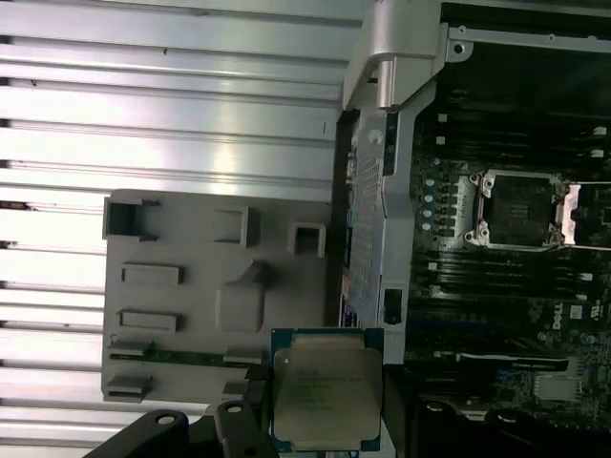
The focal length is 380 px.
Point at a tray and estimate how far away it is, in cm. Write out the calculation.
Pixel: (192, 287)
Edge pixels: (104, 294), (323, 303)
Size in pixels = √((323 - 104)² + (303 - 294)²) = 219 px
Actual size ≈ 21.5 cm
Distance from the camera = focal length · actual size / size in pixels = 380 · 21.5 / 219 = 37.3 cm
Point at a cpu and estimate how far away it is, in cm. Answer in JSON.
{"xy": [325, 391], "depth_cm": 14.3}
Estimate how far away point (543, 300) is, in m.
0.37
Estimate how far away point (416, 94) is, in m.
0.22
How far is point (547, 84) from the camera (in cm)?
27.5
